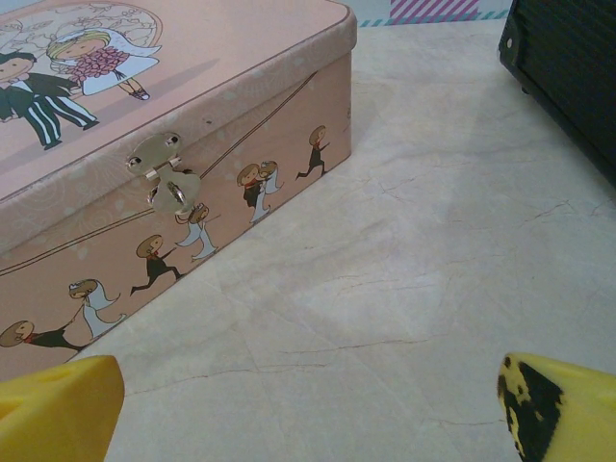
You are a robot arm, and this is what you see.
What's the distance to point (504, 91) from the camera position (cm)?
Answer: about 27.8 cm
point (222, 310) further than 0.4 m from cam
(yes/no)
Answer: no
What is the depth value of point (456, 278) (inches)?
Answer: about 7.2 in
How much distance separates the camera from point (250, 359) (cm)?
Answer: about 16.7 cm
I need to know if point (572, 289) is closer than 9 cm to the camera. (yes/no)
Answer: no
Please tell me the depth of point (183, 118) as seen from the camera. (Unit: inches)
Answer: about 5.7 in
